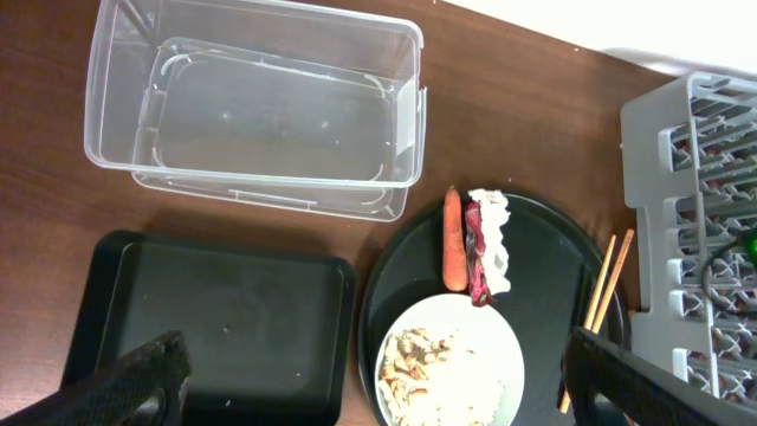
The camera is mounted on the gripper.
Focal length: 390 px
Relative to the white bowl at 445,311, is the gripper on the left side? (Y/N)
Y.
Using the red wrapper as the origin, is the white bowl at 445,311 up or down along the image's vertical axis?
Down.
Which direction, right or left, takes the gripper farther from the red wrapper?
Left.
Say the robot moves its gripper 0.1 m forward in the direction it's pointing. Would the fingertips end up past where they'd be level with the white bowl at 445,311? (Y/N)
N.
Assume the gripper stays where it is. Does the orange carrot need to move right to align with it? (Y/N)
N.
